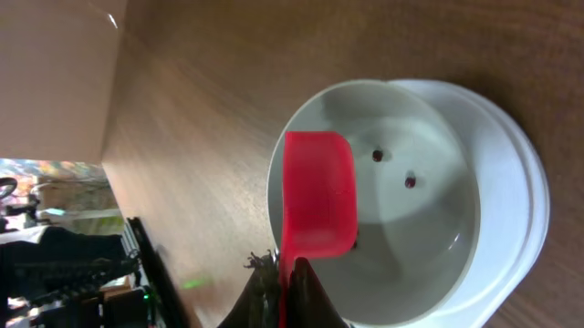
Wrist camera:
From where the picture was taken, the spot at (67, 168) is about 241.0 centimeters away.
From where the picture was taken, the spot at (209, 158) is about 41.3 centimeters away.
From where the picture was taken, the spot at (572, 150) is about 15.2 centimeters away.
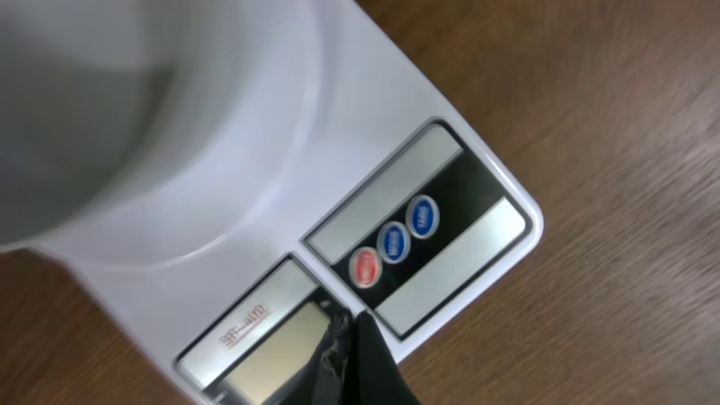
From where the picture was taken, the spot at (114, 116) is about 12.1 centimeters away.
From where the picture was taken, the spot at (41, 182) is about 11.6 centimeters away.
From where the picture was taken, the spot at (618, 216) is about 14.6 centimeters away.
